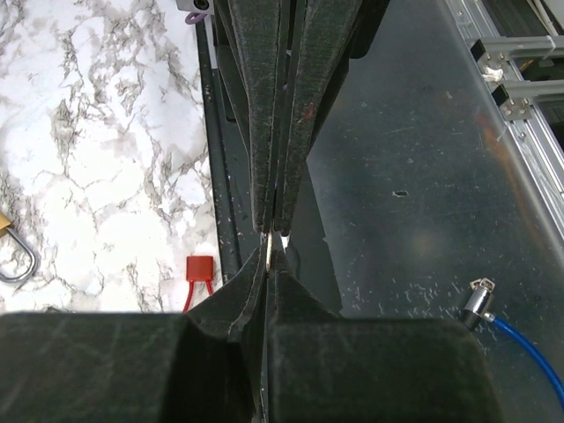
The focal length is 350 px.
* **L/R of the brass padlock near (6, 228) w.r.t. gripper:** Left
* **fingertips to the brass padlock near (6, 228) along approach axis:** 183 millimeters
